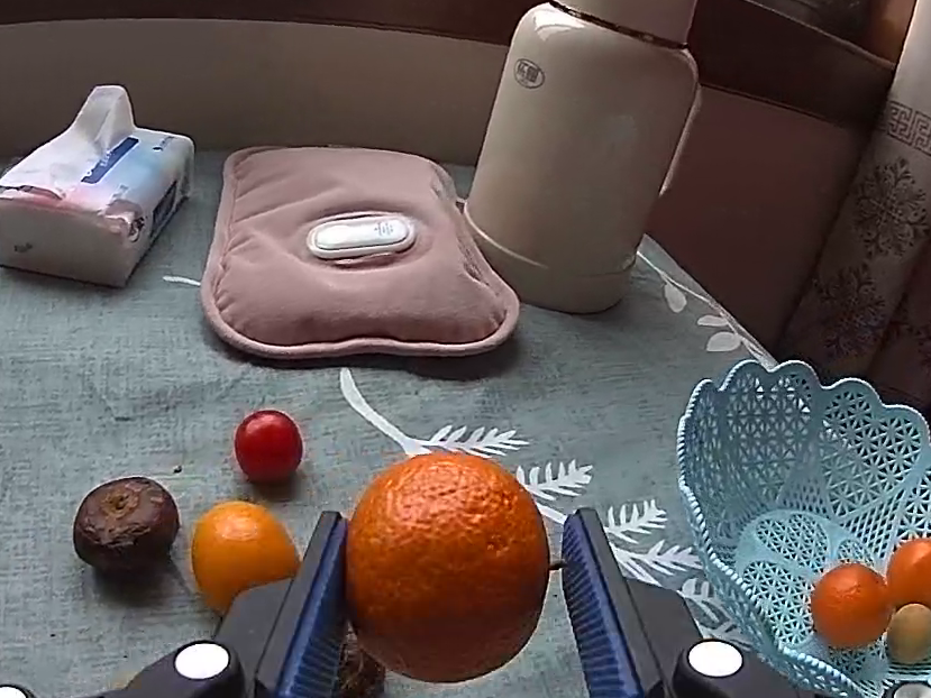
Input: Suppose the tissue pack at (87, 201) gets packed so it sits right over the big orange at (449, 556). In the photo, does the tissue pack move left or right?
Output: right
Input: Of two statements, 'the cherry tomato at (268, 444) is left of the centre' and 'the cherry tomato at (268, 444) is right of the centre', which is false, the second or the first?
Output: the second
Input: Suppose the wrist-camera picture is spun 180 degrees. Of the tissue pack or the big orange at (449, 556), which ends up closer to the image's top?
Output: the big orange
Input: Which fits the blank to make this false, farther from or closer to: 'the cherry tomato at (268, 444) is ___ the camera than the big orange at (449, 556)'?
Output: closer to
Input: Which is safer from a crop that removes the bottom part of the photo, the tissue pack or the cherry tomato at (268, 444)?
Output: the tissue pack
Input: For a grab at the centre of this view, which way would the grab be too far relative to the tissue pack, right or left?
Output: right
